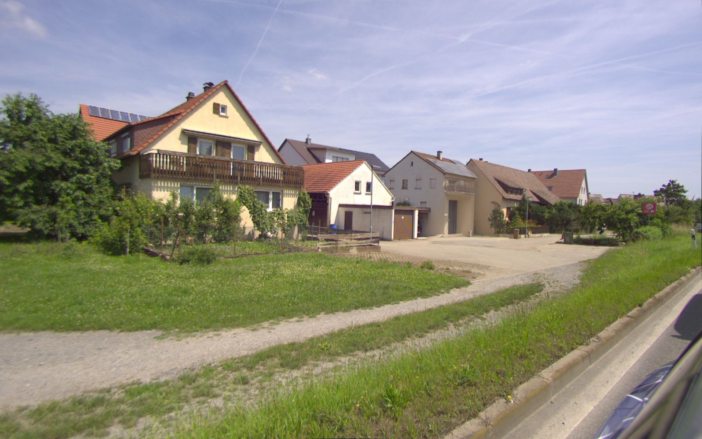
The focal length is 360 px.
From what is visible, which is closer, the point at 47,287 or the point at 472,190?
the point at 47,287

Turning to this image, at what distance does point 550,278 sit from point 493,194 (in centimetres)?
4588

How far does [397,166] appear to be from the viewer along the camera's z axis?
4653cm

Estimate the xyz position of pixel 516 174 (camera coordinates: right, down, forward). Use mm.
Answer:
(29853, -6957, 63818)

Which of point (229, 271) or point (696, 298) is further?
point (229, 271)

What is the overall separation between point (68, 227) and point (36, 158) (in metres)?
3.21

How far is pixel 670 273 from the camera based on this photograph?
8.60m

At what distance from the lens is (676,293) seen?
7.03 meters

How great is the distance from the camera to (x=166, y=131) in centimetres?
1998

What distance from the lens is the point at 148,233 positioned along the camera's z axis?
14682 mm

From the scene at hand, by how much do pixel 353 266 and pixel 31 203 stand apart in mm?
15819

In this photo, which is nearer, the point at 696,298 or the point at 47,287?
the point at 696,298

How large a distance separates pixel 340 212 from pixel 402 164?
17.8 meters

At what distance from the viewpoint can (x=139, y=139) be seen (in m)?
20.6

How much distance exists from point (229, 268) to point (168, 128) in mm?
12878

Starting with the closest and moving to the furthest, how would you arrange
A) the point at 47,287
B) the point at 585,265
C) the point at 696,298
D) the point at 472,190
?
the point at 696,298 → the point at 47,287 → the point at 585,265 → the point at 472,190

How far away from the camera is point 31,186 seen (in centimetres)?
1643

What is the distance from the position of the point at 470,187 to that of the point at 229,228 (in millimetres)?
35250

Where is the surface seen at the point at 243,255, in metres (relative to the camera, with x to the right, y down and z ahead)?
(-3.79, 1.44, 13.39)

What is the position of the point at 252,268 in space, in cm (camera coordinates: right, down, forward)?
(-273, 149, 1055)

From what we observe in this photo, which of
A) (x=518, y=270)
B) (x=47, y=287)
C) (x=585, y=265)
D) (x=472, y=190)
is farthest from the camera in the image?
(x=472, y=190)

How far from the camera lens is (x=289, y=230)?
76.6 feet

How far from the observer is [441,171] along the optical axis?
137ft
